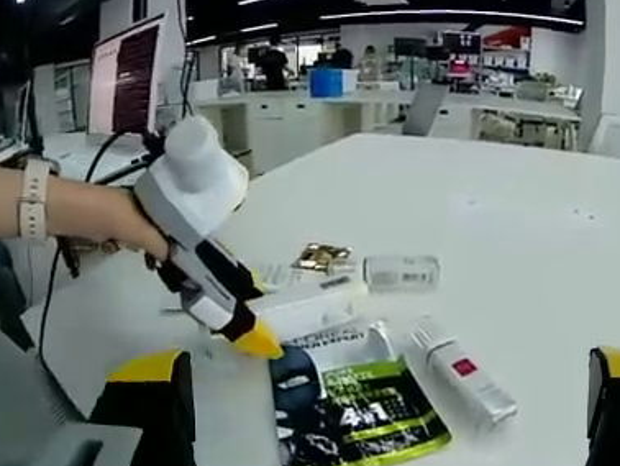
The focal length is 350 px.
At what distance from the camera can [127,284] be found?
0.43 meters

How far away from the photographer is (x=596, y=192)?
545mm

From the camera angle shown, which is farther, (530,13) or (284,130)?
(530,13)

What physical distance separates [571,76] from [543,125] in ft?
7.30

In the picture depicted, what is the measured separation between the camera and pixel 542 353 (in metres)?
0.24

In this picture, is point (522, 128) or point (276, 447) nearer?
point (276, 447)

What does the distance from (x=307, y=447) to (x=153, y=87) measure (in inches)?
22.06

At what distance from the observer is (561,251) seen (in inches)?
14.93

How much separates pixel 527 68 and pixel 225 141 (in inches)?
188.77

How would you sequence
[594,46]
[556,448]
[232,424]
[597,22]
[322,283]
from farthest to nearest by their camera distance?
[594,46] → [597,22] → [322,283] → [232,424] → [556,448]

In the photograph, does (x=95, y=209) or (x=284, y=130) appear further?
(x=284, y=130)

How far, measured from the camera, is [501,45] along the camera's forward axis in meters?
4.39

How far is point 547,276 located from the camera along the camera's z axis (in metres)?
0.34

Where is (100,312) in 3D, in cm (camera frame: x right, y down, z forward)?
(-27.0, 10.3, 37.3)

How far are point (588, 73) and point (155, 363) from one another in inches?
124.87

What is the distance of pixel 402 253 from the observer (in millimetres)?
442

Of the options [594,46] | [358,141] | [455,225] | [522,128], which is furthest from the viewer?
[522,128]

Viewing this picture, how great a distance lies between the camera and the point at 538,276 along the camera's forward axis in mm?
346

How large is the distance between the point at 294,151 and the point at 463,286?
272.8 centimetres

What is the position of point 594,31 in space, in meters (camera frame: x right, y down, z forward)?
(2.108, -1.552, 1.634)

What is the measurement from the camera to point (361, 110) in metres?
3.09

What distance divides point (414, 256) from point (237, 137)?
3.85 meters

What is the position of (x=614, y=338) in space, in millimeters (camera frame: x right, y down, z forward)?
(283, 115, 227)
